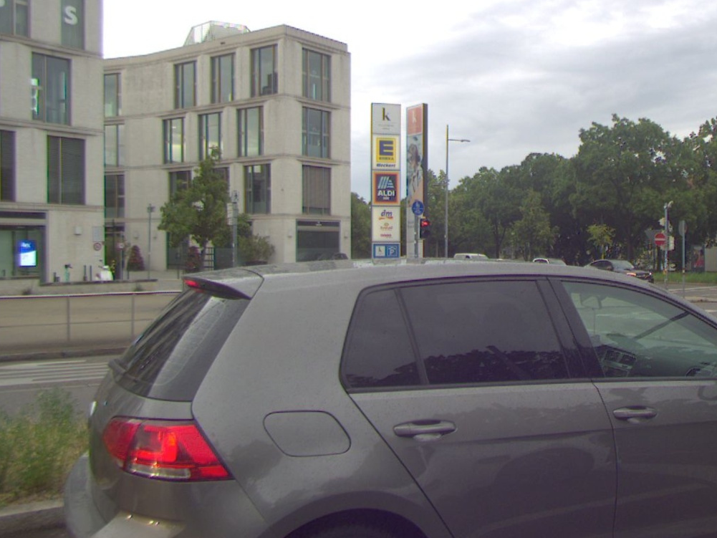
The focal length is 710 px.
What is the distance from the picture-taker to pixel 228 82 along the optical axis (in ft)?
173

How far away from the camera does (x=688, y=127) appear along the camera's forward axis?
2704 inches

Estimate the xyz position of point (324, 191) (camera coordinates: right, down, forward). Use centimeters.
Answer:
(-234, -547, 5253)

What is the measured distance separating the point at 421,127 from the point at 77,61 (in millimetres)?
18346

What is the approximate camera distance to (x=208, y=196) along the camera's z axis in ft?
74.4

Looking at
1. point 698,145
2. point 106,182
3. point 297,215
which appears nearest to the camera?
point 297,215

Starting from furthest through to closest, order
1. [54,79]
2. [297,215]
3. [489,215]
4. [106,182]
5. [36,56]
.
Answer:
1. [489,215]
2. [106,182]
3. [297,215]
4. [54,79]
5. [36,56]

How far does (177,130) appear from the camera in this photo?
56.5m

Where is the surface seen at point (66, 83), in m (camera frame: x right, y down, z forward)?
(-15.02, -9.37, 39.64)

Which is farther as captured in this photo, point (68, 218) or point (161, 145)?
point (161, 145)

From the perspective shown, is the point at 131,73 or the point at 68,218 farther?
the point at 131,73

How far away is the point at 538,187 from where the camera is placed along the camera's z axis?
68867mm

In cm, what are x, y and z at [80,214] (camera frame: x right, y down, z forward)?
(-1442, -282, 4015)

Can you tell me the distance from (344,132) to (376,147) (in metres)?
14.5

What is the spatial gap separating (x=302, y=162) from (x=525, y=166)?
28403mm

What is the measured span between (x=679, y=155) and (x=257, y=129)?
114 feet

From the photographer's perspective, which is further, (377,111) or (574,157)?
(574,157)

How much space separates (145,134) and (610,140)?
125 feet

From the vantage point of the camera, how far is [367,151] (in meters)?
39.2

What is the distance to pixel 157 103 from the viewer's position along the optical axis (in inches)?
2262

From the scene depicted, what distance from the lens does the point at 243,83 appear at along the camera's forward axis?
2027 inches

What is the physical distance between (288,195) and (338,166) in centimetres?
521

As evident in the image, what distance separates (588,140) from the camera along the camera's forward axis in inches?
2346
